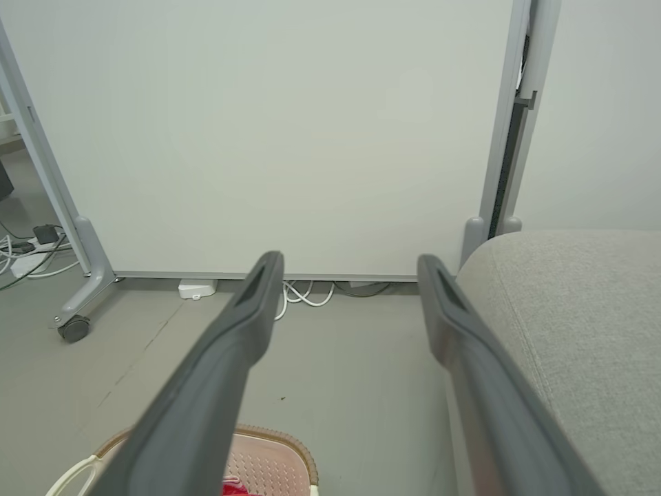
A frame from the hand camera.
> What distance separates the surface at 142,205 from the camera? In m, please. Round it.
0.81 m
> If I'm looking through this camera, how far away is the surface at 291,65? In m, please. Round it.
0.61 m
> At what distance from the camera does the surface at 296,295 appear? In m, please. Round it.
0.90 m
> Which is further off, the surface at 170,297 or the surface at 598,189?
the surface at 170,297
> Is the surface at 237,379 nearer to the point the photo was taken from than the surface at 574,43?
yes
> Measure the surface at 237,379 to the surface at 598,189, straight line. In m, please. Round it.
0.82 m
